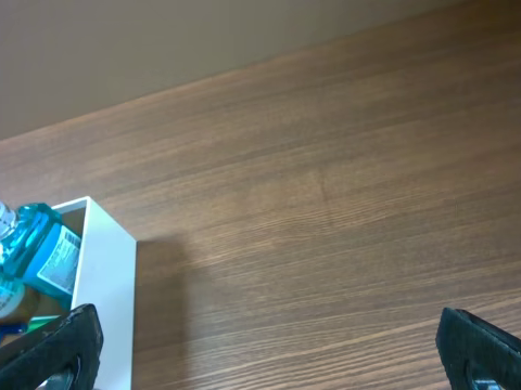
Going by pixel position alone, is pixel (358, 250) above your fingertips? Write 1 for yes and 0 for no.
1
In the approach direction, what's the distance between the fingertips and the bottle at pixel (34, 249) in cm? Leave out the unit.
20.4
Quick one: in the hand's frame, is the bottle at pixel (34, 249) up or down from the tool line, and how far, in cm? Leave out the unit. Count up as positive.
-11.3
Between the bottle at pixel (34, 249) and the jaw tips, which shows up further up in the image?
the bottle at pixel (34, 249)
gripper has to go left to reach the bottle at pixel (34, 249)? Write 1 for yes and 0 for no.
1
